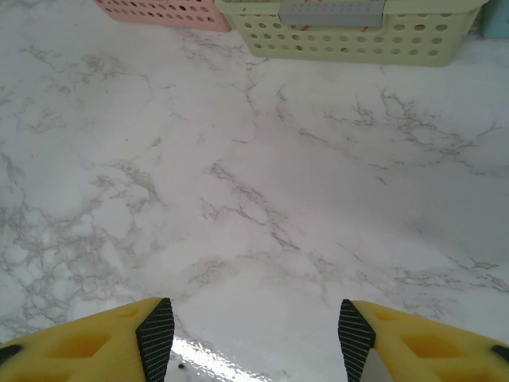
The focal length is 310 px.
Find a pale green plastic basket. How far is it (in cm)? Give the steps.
Location: (421, 32)
Edge pixels: (240, 33), (466, 33)
Size in pixels = 466 - 240 = 226 px
True size ≈ 19.1 cm
Depth = focal length × true size / size in pixels = 310 × 19.1 / 226 = 26.2 cm
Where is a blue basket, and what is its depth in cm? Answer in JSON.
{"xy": [495, 24], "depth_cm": 25.4}
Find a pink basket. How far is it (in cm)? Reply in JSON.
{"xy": [188, 13], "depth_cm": 35.0}
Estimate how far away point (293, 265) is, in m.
0.279
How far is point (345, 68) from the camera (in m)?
0.310
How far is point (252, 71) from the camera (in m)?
0.344
